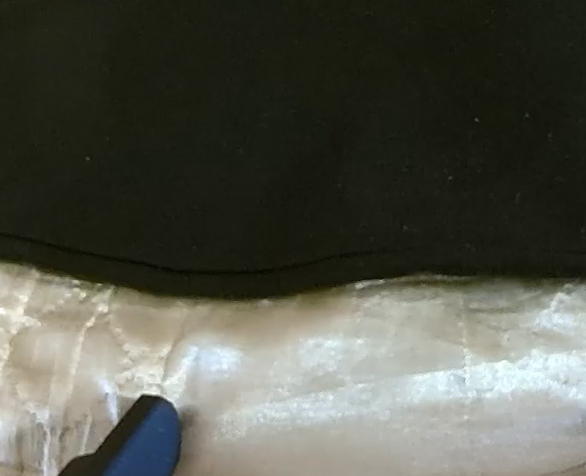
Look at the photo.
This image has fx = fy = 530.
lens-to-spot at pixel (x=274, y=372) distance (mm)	116
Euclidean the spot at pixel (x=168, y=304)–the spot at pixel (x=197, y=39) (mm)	103
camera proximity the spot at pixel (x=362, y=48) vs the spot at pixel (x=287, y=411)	spot at pixel (x=287, y=411)
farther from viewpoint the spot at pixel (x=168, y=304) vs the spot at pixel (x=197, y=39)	spot at pixel (x=197, y=39)
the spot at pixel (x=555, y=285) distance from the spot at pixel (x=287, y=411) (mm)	68
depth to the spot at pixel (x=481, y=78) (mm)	148
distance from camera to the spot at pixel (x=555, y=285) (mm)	114
